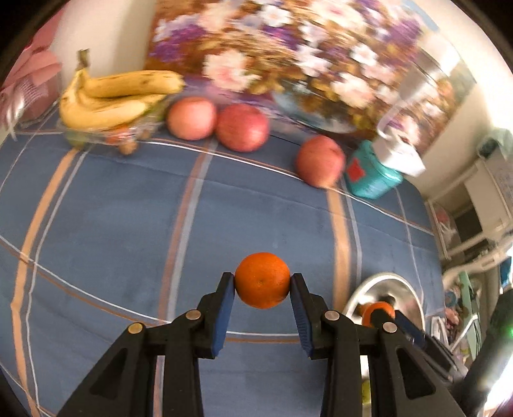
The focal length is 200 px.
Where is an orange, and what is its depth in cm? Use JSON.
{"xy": [262, 280], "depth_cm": 11.1}
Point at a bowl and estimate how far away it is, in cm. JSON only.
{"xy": [368, 285], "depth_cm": 21.8}
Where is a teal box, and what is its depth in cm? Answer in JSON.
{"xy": [372, 174], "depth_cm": 28.4}
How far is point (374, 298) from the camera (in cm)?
24.7
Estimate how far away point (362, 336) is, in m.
0.066
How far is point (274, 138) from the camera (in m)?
0.327
